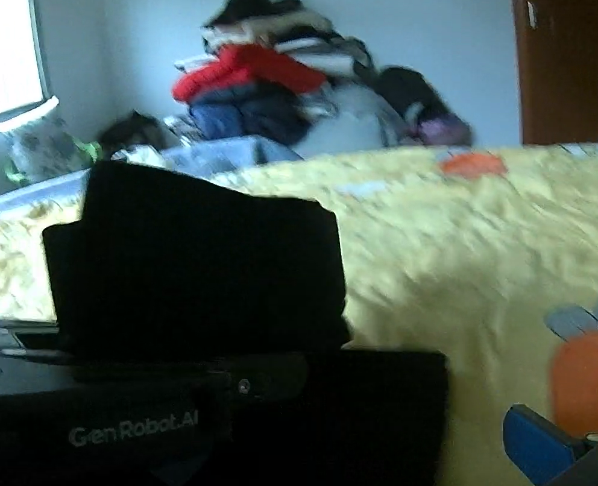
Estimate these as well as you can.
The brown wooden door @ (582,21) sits 1.7 metres from the camera.
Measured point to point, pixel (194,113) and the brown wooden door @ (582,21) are 1.9 metres apart.
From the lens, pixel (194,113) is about 1.9 metres away.
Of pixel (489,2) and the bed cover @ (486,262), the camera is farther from pixel (489,2).
